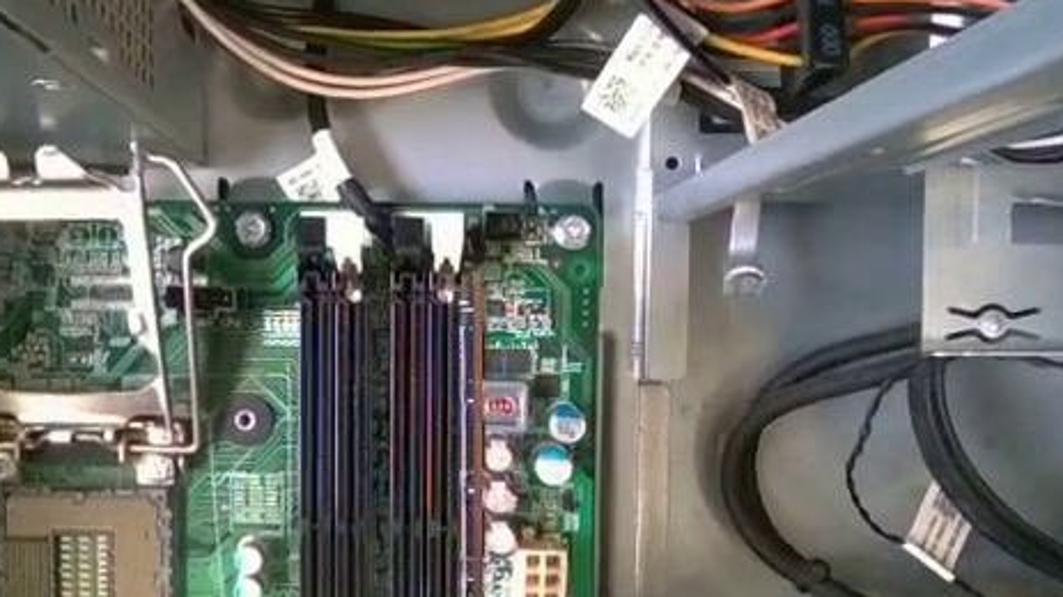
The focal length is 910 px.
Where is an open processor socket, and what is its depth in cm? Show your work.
Location: (86, 566)
Opposite edges: (1, 578), (171, 578)
Span in the image = 171 − 1 = 170 px
True span ≈ 3.9 cm
Distance from the camera = focal length × true span ÷ span in the image = 910 × 3.9 ÷ 170 = 20.9 cm
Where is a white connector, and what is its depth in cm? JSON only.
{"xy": [540, 584], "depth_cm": 19.9}
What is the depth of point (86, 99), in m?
0.148
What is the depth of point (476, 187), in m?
0.215
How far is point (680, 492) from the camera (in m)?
0.223
